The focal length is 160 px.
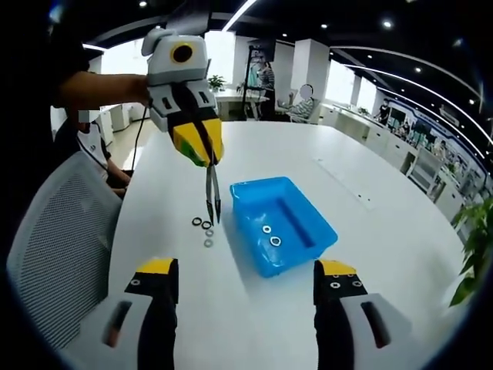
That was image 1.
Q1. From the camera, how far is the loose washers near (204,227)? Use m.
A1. Approx. 0.27 m.

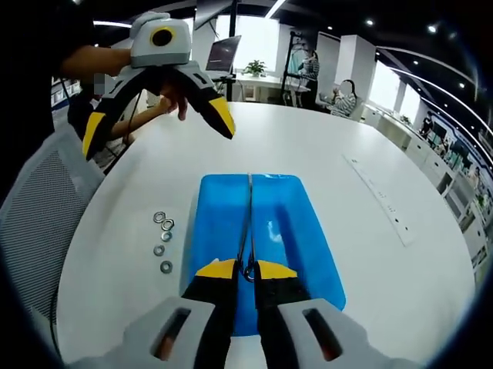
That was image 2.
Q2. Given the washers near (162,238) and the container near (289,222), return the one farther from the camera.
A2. The container.

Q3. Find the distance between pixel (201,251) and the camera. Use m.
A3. Approx. 0.15 m.

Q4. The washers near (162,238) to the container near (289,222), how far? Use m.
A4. Approx. 0.16 m.

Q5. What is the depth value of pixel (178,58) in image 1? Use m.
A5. Approx. 0.13 m.

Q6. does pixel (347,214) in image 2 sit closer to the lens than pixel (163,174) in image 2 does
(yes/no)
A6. Yes.

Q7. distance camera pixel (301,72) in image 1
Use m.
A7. Approx. 3.21 m.

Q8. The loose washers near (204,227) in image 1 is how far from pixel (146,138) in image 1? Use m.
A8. Approx. 2.89 m.

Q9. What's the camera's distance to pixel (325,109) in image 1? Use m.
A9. Approx. 2.81 m.

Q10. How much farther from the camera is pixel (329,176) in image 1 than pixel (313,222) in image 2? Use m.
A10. 0.30 m.

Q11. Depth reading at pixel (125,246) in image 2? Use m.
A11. Approx. 0.16 m.

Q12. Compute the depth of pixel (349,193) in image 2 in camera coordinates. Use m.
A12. Approx. 0.27 m.

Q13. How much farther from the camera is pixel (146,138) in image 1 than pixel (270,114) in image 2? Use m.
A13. 1.82 m.

